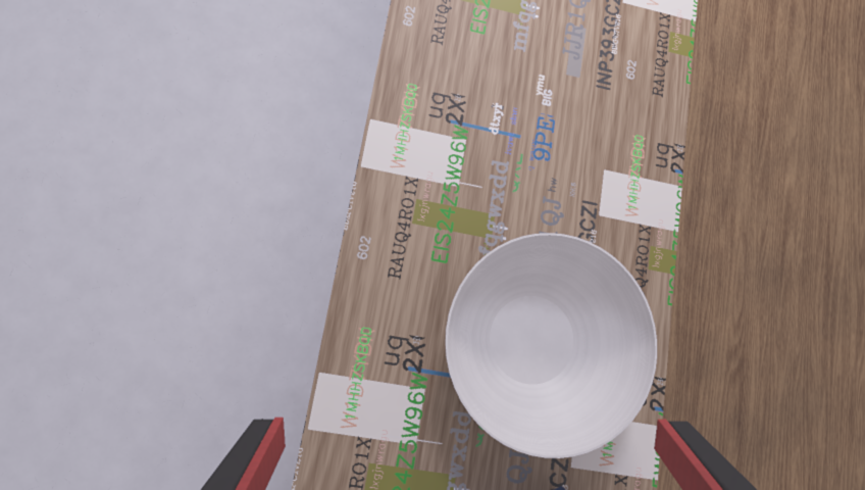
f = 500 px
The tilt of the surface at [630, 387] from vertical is 29°.
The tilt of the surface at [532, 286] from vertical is 58°.
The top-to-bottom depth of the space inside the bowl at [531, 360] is 4.9 cm.
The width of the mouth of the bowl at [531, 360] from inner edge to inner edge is 15.8 cm.
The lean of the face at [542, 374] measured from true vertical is 90°.
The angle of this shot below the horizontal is 78°.
